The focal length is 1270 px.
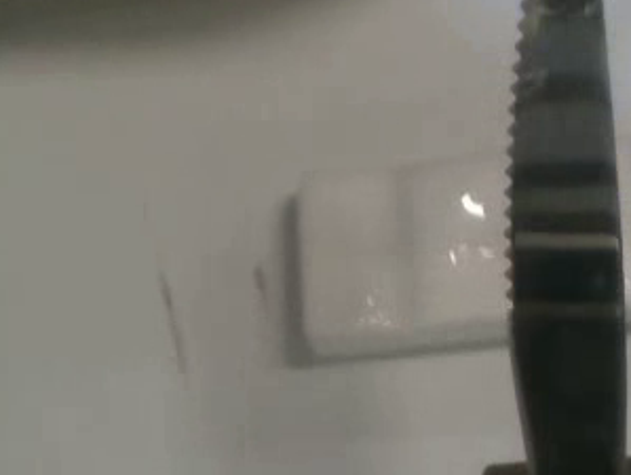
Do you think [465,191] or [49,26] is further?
[49,26]

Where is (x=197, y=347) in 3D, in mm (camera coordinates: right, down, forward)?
(-30, 28, 320)

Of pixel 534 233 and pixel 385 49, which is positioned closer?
pixel 534 233

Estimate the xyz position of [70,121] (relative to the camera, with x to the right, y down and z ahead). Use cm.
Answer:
(-6.4, -3.0, 33.7)

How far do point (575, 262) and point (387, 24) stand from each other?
17.7 cm

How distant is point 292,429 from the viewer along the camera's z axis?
313 millimetres

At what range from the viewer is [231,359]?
31.8cm

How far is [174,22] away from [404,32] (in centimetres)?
6.0

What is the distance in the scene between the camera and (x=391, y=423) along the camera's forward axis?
31.0cm

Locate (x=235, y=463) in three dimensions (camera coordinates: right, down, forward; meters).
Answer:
(-0.020, 0.056, 0.313)

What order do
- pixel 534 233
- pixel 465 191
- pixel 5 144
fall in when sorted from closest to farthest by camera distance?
pixel 534 233
pixel 465 191
pixel 5 144

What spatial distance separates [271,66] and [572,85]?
0.176 meters

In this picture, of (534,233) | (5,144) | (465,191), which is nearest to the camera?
(534,233)

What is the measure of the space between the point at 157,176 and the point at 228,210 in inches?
0.83

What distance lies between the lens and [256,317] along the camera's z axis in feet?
1.049

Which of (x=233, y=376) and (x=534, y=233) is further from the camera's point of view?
(x=233, y=376)

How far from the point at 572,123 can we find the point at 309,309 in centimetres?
14.3

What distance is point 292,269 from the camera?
321 millimetres

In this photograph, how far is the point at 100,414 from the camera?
0.320 metres

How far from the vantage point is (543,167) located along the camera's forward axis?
0.544ft

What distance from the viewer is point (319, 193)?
0.306 meters

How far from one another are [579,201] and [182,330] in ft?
0.568

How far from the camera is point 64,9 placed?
344 mm
